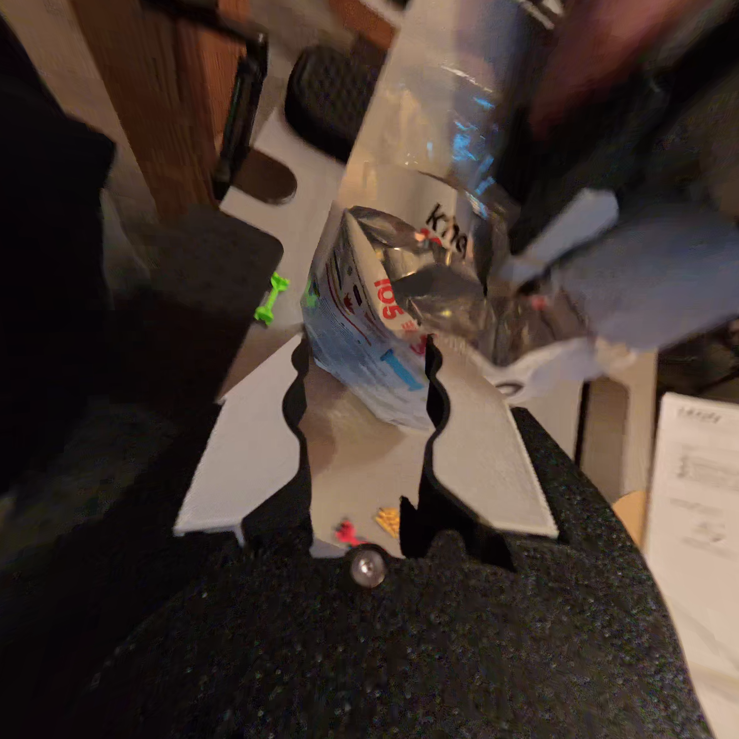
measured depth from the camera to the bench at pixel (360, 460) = 35.9cm
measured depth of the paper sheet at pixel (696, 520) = 24.6cm
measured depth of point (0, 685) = 22.0cm
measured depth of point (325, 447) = 34.8cm
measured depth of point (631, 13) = 8.5cm
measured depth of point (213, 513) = 6.3cm
